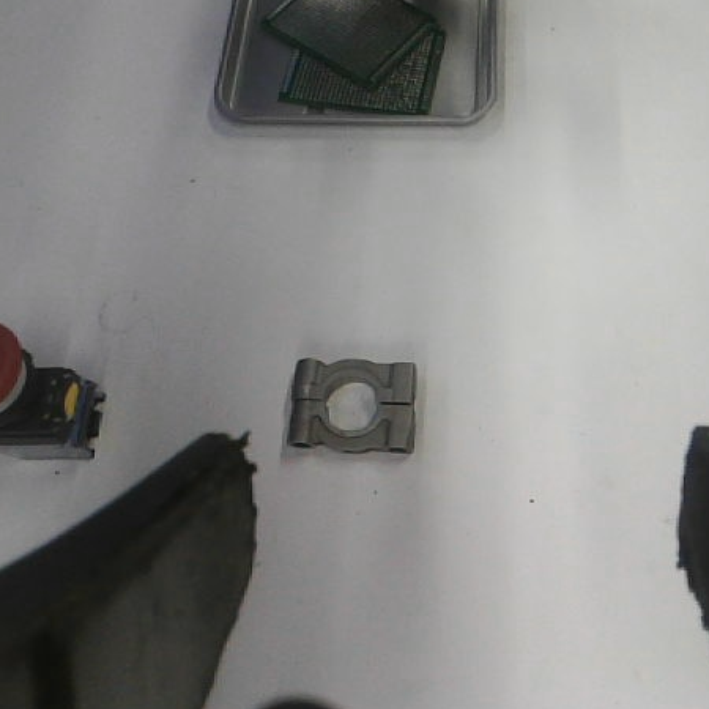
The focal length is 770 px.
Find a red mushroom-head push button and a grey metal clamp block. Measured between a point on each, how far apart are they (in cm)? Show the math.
Red mushroom-head push button: pixel (13, 394), depth ≈ 28.2 cm
Grey metal clamp block: pixel (355, 407), depth ≈ 33.8 cm
Offset in the image plane ≈ 11.7 cm
Depth offset = 33.8 - 28.2 = 5.6 cm
Straight-line distance = √(offset in the image plane² + depth offset²) = √(11.7² + 5.6²) = 13.0 cm
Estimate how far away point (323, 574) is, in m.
0.31
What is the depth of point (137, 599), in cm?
8.0
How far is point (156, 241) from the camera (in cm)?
38.0
